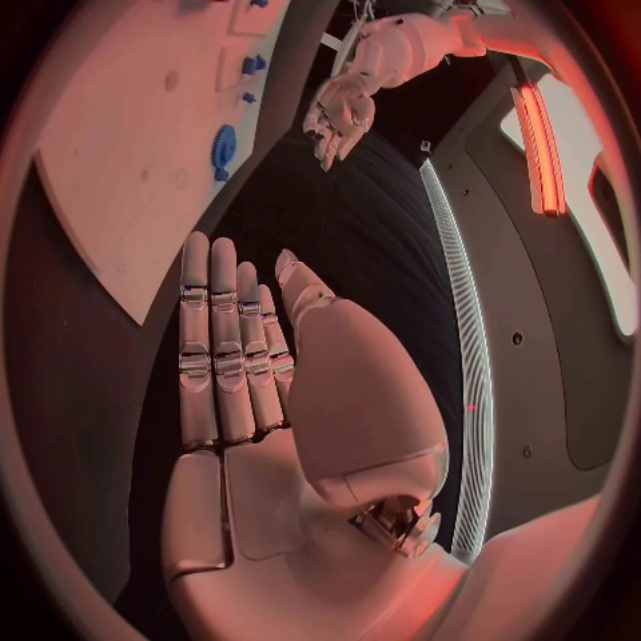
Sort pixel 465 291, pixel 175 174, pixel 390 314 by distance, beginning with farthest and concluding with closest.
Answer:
pixel 465 291, pixel 390 314, pixel 175 174

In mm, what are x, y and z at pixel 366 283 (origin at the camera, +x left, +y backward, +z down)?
(-268, -915, -150)

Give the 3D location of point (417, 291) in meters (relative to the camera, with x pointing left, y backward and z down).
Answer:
(-0.696, -1.115, -0.153)

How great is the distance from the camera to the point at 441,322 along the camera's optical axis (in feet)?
3.74

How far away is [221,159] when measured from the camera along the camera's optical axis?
23.2cm

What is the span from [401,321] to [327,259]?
0.49 m

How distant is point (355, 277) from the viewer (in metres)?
0.90

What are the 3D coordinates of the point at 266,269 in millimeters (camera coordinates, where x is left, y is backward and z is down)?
(199, -711, -165)

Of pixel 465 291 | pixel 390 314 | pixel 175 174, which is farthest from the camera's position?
pixel 465 291

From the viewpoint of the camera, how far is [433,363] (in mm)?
956

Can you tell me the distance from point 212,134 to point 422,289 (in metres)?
1.34

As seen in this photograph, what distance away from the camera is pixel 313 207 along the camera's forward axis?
0.95 m

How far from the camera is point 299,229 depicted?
854mm

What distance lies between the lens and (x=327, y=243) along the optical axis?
89.3 centimetres

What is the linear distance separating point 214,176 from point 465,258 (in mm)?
2165

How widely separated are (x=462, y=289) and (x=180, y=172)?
197.4cm

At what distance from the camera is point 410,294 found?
106.7 centimetres

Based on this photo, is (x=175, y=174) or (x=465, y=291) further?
(x=465, y=291)

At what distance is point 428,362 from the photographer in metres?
0.94

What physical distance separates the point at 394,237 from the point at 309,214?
694 millimetres

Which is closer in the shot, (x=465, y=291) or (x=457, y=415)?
(x=457, y=415)

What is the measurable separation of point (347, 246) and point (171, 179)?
890mm
